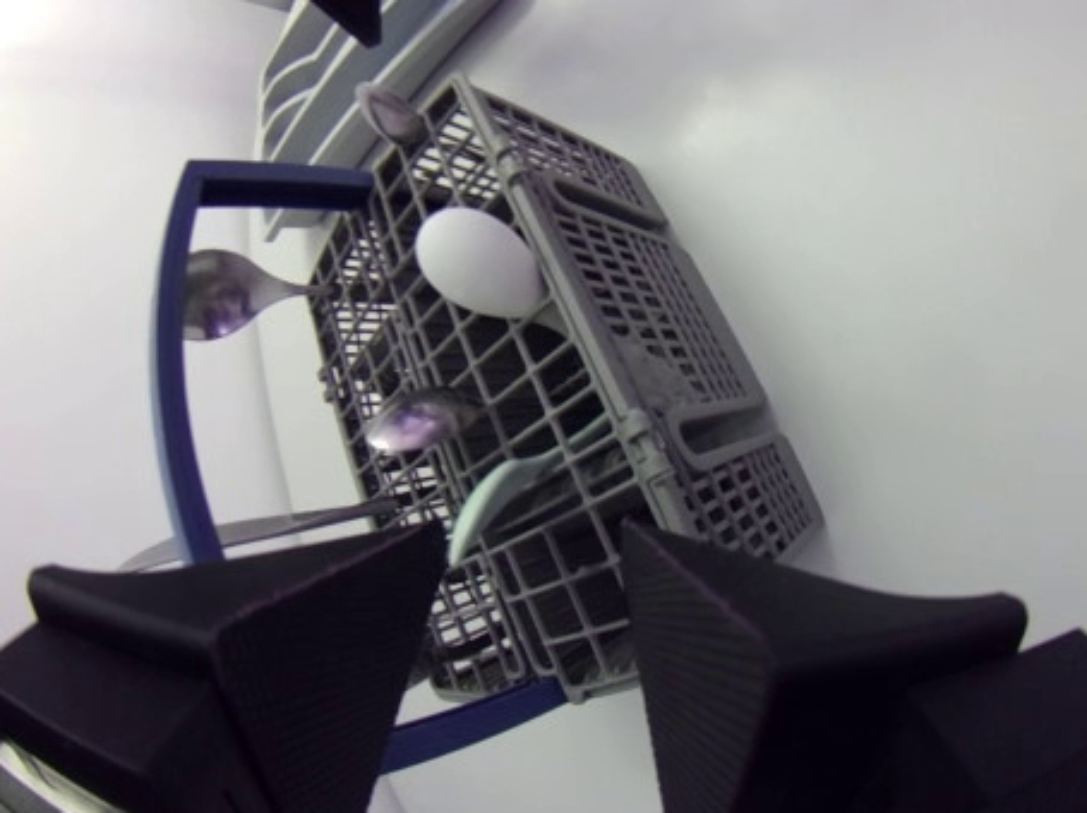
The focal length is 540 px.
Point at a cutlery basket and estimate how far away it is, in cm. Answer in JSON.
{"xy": [663, 471], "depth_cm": 13.3}
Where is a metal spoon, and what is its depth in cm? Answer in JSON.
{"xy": [231, 288], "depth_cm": 22.3}
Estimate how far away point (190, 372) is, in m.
0.578
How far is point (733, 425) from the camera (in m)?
0.214
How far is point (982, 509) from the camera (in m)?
0.167
